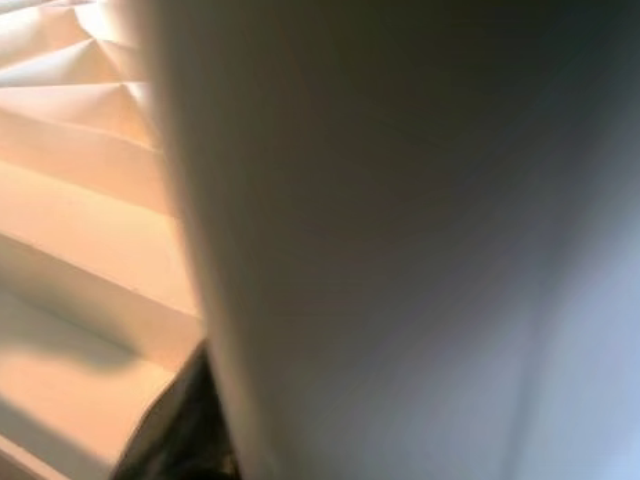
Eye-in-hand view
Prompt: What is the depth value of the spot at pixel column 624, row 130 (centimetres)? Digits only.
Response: 4.8

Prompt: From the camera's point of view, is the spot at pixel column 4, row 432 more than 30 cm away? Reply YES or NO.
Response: NO

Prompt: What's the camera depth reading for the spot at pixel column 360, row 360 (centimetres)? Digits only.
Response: 5.7

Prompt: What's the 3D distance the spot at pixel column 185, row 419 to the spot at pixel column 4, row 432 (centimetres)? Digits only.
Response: 10.6

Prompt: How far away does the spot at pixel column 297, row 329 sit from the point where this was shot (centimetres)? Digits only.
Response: 5.9

